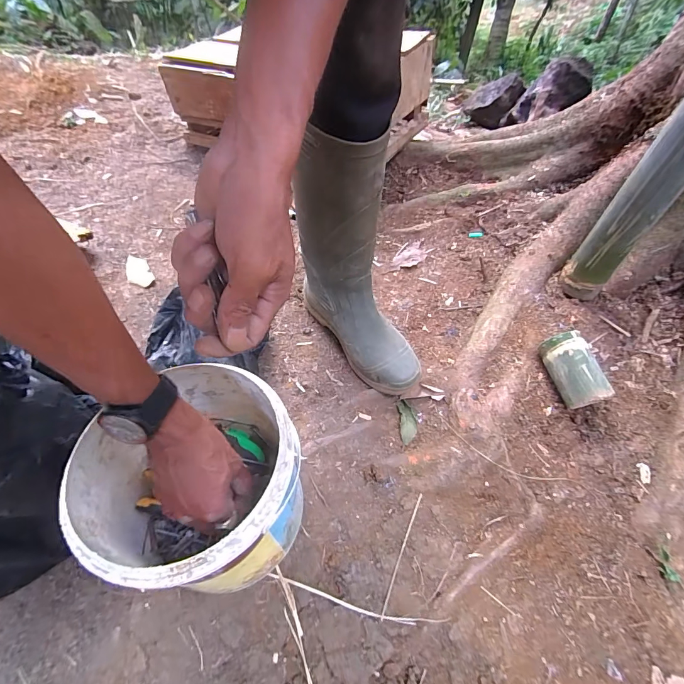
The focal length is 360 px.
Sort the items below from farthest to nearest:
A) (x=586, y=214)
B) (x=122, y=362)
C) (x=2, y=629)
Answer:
(x=586, y=214) > (x=2, y=629) > (x=122, y=362)

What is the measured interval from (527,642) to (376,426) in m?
0.286

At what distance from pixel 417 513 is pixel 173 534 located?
11.31 inches

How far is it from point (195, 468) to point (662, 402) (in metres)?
0.616

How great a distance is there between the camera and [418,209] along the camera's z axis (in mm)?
832

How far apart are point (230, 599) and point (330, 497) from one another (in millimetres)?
153

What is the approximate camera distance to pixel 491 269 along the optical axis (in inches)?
27.47

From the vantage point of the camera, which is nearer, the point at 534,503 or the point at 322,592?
the point at 322,592

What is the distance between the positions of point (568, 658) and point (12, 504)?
1.885ft

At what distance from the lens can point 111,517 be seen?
1.124ft

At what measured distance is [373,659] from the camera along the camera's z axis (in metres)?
0.373

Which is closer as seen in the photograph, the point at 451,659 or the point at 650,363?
the point at 451,659

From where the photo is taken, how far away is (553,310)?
0.626 meters

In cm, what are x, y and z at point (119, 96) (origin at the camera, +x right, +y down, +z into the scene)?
(-74.5, -82.1, 120.5)

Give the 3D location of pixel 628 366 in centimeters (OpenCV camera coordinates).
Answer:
(44.8, 3.8, 56.2)

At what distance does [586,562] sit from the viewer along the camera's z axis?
0.434m

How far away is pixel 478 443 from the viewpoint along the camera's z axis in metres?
0.478

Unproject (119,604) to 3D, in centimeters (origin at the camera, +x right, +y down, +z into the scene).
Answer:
(-24.0, 28.4, 39.0)

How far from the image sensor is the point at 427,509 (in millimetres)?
459

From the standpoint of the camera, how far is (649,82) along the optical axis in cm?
64.6

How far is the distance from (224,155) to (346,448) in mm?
390

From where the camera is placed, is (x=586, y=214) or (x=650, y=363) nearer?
(x=650, y=363)

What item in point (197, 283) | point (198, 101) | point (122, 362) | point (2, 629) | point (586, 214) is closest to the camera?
point (197, 283)
